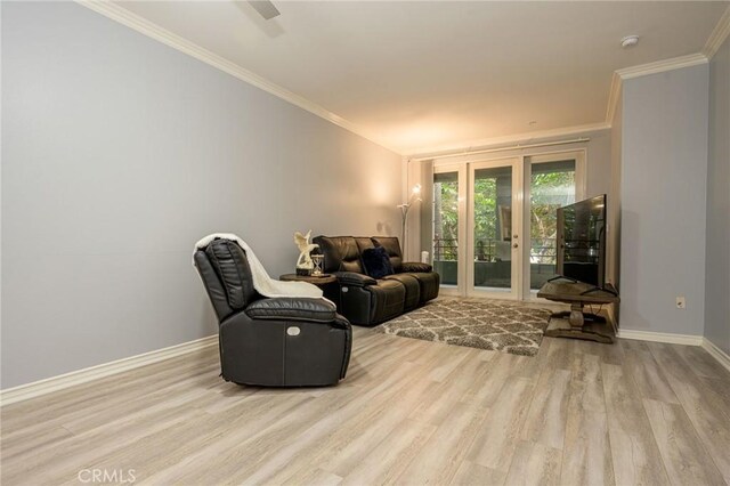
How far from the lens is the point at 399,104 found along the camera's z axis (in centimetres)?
423

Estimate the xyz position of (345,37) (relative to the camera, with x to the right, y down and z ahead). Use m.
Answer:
(-0.16, -1.66, 2.82)

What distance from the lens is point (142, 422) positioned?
5.92 ft

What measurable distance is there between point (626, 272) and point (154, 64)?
179 inches

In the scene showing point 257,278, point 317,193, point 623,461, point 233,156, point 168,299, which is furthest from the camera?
point 317,193

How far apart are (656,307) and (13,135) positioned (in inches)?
200

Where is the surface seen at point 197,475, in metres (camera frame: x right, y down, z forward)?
(-0.66, 0.92, 1.39)

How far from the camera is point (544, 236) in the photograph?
17.9 ft

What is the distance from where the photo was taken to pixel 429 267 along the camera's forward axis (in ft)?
17.4

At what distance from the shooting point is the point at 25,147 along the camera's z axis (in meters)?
2.07

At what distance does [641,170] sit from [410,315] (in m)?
2.78

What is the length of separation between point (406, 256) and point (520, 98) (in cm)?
325

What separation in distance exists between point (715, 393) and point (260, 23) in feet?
13.0

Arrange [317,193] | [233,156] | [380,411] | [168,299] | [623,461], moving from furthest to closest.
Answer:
[317,193], [233,156], [168,299], [380,411], [623,461]

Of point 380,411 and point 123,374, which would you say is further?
point 123,374

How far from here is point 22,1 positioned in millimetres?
2055

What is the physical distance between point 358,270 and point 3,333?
10.2 ft

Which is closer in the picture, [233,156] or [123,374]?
[123,374]

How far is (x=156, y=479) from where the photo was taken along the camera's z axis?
136 centimetres

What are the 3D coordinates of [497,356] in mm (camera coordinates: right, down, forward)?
(1080, 923, 2846)

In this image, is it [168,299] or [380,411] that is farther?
[168,299]

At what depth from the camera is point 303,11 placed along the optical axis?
2.51 meters

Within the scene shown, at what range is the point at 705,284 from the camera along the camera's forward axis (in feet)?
10.1
